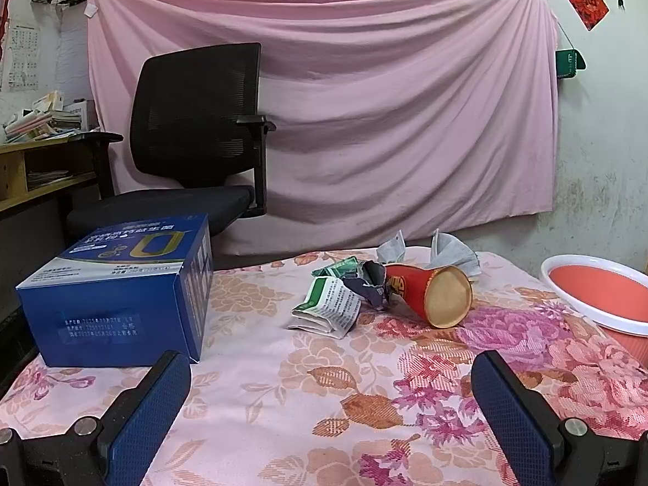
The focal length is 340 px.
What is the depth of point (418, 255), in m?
0.50
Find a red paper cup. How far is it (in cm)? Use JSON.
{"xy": [440, 295], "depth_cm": 26.8}
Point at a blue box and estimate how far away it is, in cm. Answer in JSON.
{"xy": [121, 298], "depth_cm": 19.9}
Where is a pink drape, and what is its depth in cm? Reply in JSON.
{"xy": [412, 111], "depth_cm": 111.1}
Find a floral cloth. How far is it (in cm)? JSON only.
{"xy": [317, 469], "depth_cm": 13.8}
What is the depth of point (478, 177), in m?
1.19
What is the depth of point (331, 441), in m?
0.16
